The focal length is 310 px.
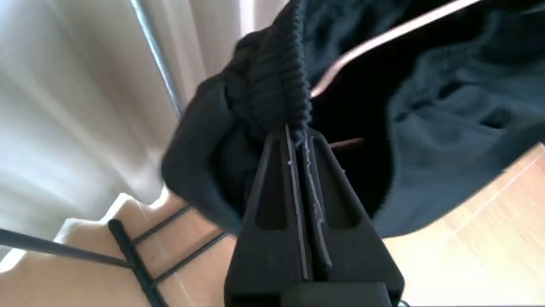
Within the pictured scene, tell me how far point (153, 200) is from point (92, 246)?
0.841 feet

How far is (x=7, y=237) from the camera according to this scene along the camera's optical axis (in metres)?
0.468

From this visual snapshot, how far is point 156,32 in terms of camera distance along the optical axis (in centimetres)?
58.1

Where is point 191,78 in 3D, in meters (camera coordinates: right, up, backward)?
(-0.200, 0.185, -0.752)

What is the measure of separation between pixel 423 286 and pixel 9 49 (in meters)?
1.300

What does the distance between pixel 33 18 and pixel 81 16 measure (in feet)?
0.206

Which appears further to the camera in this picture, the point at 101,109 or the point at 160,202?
the point at 160,202

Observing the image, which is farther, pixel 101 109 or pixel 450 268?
pixel 450 268

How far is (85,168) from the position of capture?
2.652 feet

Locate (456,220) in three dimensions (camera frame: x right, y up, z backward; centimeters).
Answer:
(72.6, -26.7, -120.5)

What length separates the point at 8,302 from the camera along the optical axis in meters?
0.985

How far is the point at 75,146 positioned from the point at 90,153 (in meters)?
0.048

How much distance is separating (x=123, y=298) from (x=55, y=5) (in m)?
0.927

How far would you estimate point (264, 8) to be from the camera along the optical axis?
0.718 metres

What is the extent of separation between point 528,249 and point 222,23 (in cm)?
137.3

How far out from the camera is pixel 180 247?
1.098 metres

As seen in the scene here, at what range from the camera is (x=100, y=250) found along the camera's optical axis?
3.490 ft

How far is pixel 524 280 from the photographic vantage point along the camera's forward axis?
112.1cm

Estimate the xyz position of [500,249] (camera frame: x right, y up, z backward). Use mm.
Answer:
(874, -367, -1166)

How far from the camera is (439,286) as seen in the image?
3.600 feet

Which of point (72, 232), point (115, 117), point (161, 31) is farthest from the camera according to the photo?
point (72, 232)

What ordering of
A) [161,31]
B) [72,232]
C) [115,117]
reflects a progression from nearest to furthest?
[161,31] < [115,117] < [72,232]

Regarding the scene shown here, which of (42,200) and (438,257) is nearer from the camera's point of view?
(42,200)
